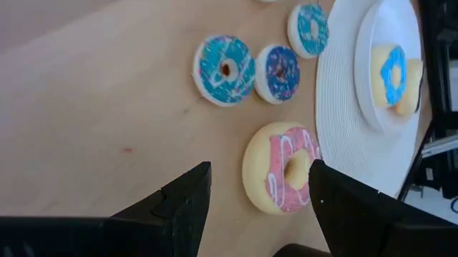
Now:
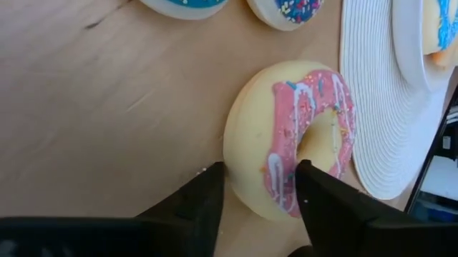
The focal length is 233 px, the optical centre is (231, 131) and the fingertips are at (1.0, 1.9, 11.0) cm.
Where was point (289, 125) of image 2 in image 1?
[278, 157]
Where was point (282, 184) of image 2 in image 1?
[276, 189]
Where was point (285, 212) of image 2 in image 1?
[278, 207]
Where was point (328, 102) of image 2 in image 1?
[300, 145]
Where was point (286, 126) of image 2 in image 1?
[277, 158]
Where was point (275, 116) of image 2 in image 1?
[270, 153]
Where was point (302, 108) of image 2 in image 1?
[285, 148]
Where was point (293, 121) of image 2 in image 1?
[281, 155]
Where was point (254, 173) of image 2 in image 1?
[260, 182]
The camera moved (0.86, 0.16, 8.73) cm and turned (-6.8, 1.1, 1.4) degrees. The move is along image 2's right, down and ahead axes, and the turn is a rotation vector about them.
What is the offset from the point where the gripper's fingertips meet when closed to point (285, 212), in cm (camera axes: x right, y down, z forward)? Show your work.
Match in image 1: (278, 207)
Lens distortion: small
Corrected for the turn = (278, 207) rotated by (6.8, -1.1, -1.4) degrees = (273, 176)
Disparity in y = 176 - 212 = -36 px
Pixels from centre = 176 - 131 = 45 px
Depth = (focal length · move down - pixels from centre · move ahead) / disparity = (233 · 0.16 - 45 · 8.73) / (-36) = (37.28 - 392.85) / (-36) = -355.57 / (-36) = 9.9 cm
Right of the camera = (x - centre x) · depth / focal length = (285 - 231) · 9.9 / 233 = 2.3 cm
Down from the camera = (y - centre y) · depth / focal length = (212 - 131) · 9.9 / 233 = 3.4 cm
Offset = (right, down, depth) - fingertips = (2.3, 3.4, 9.9) - (1.0, 1.9, 11.0) = (1.3, 1.5, -1.1) cm
Between the fingers? maybe
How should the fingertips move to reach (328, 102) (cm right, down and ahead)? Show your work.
Match in image 1: (300, 145)
Lens distortion: small
Corrected for the turn = (300, 145) rotated by (6.8, -1.1, -1.4) degrees = (295, 116)
Disparity in x = 295 - 328 = -33 px
Pixels from centre = 295 - 231 = 64 px
Depth = (focal length · move right - pixels from centre · move ahead) / disparity = (233 · 0.86 - 64 · 8.73) / (-33) = (200.38 - 558.72) / (-33) = -358.34 / (-33) = 10.9 cm
Right of the camera = (x - centre x) · depth / focal length = (328 - 231) · 10.9 / 233 = 4.5 cm
Down from the camera = (y - centre y) · depth / focal length = (102 - 131) · 10.9 / 233 = -1.4 cm
Offset = (right, down, depth) - fingertips = (4.5, -1.4, 10.9) - (1.0, 1.9, 11.0) = (3.5, -3.3, -0.1) cm
Between the fingers? no
